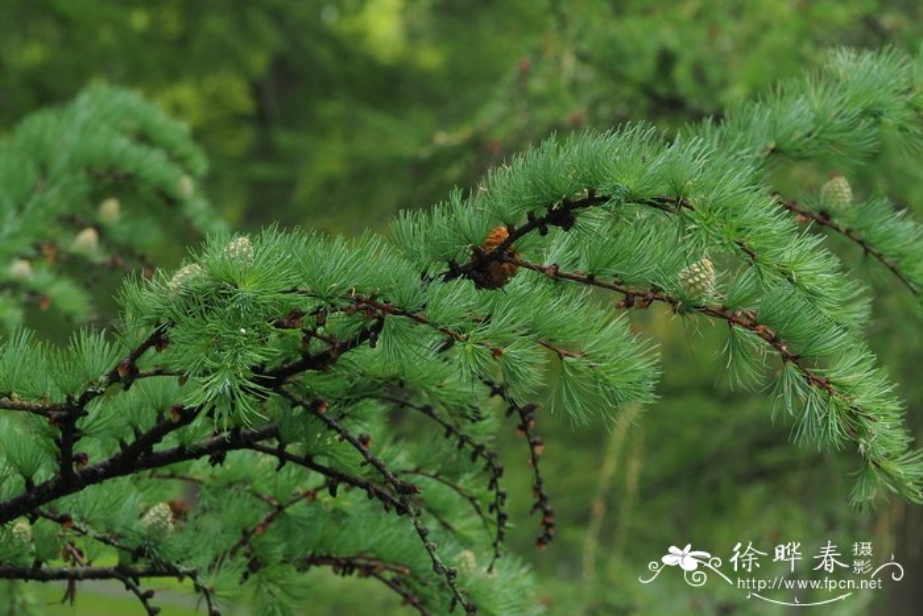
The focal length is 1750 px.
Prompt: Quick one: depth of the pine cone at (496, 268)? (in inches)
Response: Relative to the camera, the pine cone at (496, 268) sits at a depth of 31.3 in.

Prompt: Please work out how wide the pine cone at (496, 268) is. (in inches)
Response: The real-world width of the pine cone at (496, 268) is close to 0.7 in.

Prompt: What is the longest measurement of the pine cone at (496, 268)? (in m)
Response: In real life, the pine cone at (496, 268) is about 0.028 m long.

